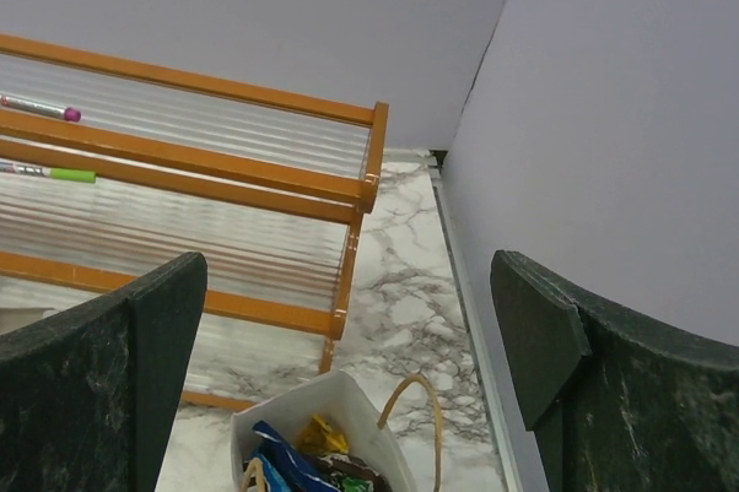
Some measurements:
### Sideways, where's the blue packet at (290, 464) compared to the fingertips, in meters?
0.049 meters left

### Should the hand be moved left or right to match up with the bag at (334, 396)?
left

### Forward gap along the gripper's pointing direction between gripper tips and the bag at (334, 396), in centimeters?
4.1 centimeters

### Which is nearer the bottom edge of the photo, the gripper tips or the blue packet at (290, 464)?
the blue packet at (290, 464)

